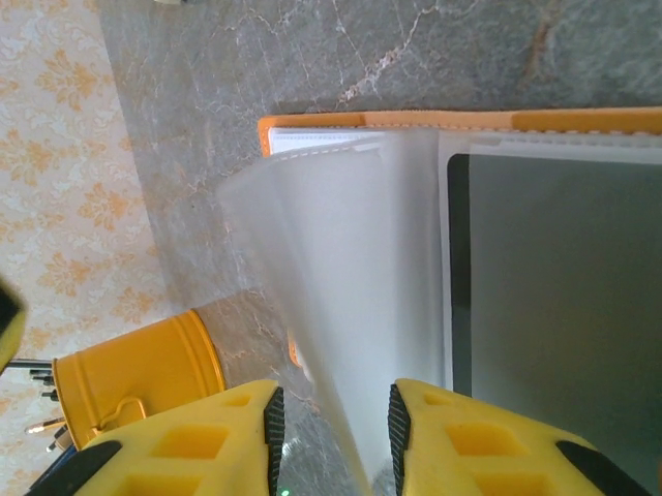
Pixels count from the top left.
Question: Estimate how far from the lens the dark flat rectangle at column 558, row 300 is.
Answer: About 7.5 cm

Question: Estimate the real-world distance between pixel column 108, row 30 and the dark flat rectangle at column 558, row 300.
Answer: About 40.7 cm

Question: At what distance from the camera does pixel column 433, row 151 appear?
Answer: About 8.8 cm

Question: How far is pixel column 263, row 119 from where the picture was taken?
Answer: About 15.4 cm

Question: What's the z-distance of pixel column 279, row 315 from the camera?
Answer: About 20.0 cm

